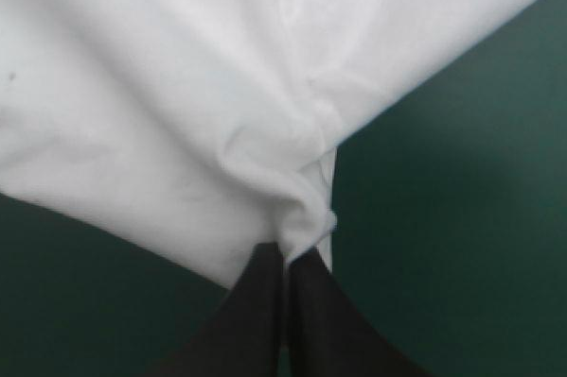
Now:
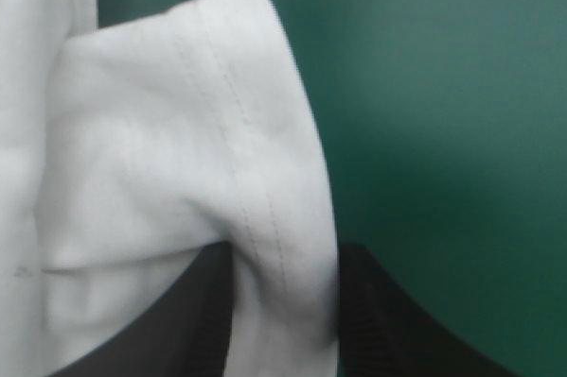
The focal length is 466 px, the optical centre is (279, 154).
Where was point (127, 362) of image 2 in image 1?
on the gripper
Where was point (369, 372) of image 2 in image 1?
on the gripper
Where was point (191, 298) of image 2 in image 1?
on the gripper
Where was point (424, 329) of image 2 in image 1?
on the gripper
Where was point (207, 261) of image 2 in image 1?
on the gripper
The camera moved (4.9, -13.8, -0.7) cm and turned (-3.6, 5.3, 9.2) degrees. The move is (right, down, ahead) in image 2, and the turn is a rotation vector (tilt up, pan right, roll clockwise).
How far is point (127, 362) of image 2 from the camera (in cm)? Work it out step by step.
Match in image 1: it moves with the camera, so can't triangulate
Estimated depth ≈ 6.9 cm
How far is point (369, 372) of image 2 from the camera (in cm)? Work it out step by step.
Match in image 1: it moves with the camera, so can't triangulate
Estimated depth ≈ 8.8 cm
